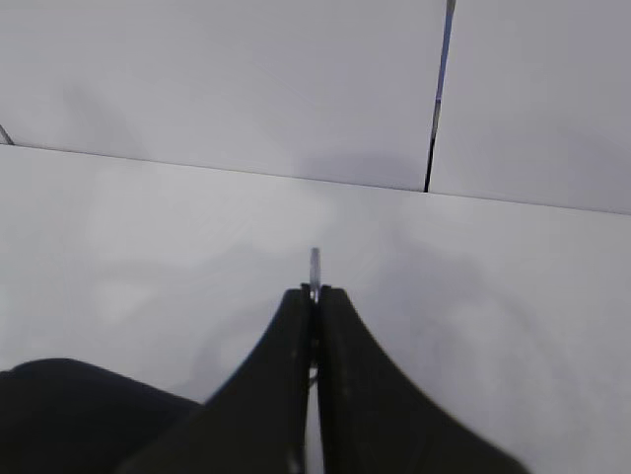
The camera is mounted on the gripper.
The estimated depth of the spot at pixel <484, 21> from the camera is 26.8 centimetres.
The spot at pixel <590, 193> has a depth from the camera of 34.6 centimetres.
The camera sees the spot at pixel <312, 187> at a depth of 40.0 centimetres.
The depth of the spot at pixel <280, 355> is 8.6 centimetres.
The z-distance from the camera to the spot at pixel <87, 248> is 37.6 centimetres.
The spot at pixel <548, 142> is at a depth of 32.0 centimetres.
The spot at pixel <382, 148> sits 36.0 centimetres from the camera.
